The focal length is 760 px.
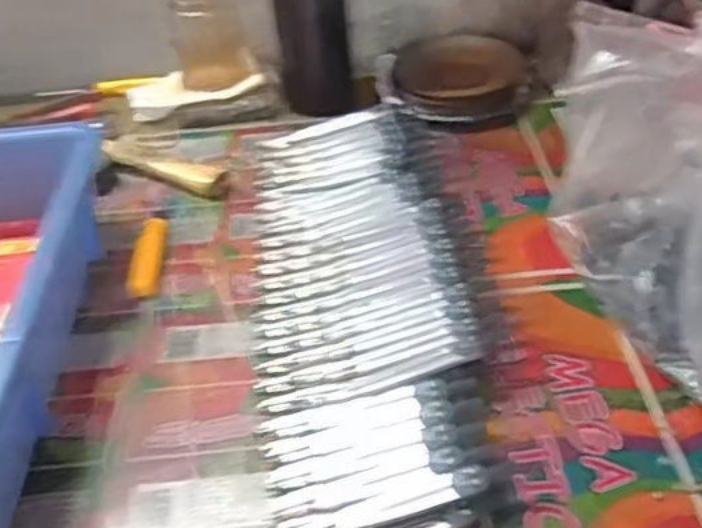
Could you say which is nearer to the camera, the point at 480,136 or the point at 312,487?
the point at 312,487

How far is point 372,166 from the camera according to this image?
0.57 metres

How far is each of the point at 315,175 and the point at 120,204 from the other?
0.15 metres

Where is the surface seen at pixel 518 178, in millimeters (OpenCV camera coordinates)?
(133, -68, 594)

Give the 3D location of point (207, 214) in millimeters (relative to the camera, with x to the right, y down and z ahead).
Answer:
(-110, -39, 589)

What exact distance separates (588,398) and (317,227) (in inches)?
8.62

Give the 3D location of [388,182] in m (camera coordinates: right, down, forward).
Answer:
(0.027, -0.059, 0.548)

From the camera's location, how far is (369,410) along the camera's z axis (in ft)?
1.35

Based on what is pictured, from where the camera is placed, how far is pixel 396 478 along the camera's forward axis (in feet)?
1.25

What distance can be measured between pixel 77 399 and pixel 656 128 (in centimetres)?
41.2

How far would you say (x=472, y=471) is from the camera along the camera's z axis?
370 millimetres

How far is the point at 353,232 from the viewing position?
526mm

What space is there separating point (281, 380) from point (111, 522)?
0.11 metres

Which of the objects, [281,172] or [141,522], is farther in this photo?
[281,172]

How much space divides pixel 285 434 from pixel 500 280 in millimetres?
184

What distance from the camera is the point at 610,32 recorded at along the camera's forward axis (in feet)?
1.76

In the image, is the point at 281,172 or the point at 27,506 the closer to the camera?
the point at 27,506

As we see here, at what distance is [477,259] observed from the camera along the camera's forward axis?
1.646ft

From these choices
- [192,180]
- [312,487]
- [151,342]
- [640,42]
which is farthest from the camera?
[192,180]

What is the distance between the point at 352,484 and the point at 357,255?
0.554 ft

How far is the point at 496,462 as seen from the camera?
0.40 meters

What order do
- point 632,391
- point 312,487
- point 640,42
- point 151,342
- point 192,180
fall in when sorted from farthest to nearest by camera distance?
1. point 192,180
2. point 640,42
3. point 151,342
4. point 632,391
5. point 312,487

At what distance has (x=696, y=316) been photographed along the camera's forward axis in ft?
1.38
